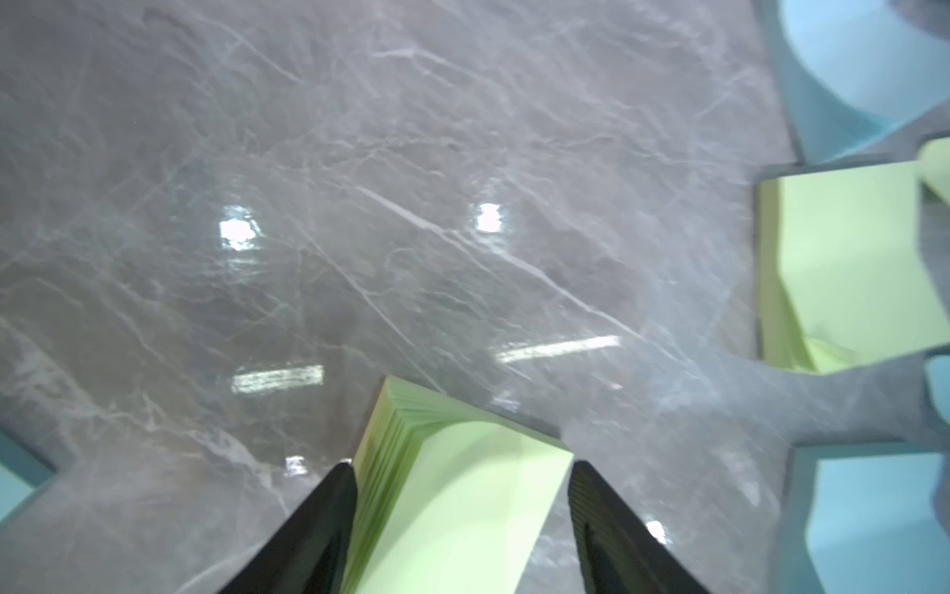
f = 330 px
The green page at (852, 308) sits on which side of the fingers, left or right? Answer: Right
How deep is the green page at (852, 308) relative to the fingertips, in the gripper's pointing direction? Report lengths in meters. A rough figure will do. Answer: 0.06 meters
